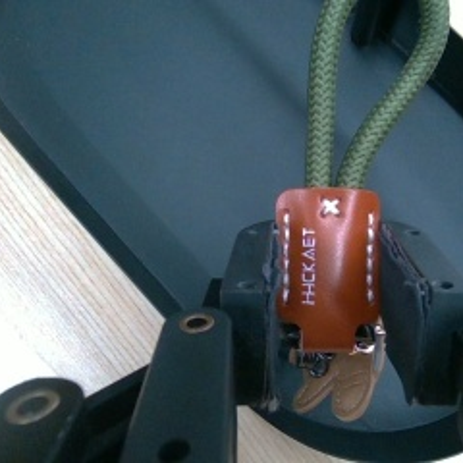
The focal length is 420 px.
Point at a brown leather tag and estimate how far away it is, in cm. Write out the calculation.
Position in the image: (328, 217)
Edge pixels: (327, 188), (327, 350)
Apparent size = 350 - 188 = 162 px
Physical size ~ 3.2 cm
Depth = focal length * physical size / apparent size = 420 * 3.2 / 162 = 8.3 cm
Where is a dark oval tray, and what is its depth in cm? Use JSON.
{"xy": [141, 93], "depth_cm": 18.7}
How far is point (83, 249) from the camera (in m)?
0.174
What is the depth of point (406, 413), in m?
0.164
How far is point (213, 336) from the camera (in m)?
0.066
